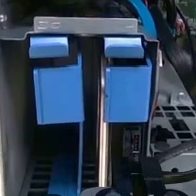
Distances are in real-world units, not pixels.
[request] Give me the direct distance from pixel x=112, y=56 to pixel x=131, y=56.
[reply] Measured in 3D, the distance from pixel x=112, y=56 to pixel x=131, y=56 is 8 mm.
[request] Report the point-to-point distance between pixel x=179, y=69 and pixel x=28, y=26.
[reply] distance from pixel x=179, y=69 to pixel x=28, y=26 is roughly 83 mm
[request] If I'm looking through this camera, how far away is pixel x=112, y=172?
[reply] Pixel x=112, y=172 lies at roughly 171 mm from the camera.
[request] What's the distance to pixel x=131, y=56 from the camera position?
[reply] The z-distance from the camera to pixel x=131, y=56 is 154 mm.
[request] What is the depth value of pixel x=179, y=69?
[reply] The photo places pixel x=179, y=69 at a depth of 193 mm.
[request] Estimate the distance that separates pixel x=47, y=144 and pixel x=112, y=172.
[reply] The straight-line distance between pixel x=47, y=144 and pixel x=112, y=172 is 131 mm.
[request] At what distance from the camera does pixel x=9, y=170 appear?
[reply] The distance from the camera to pixel x=9, y=170 comes out to 197 mm.
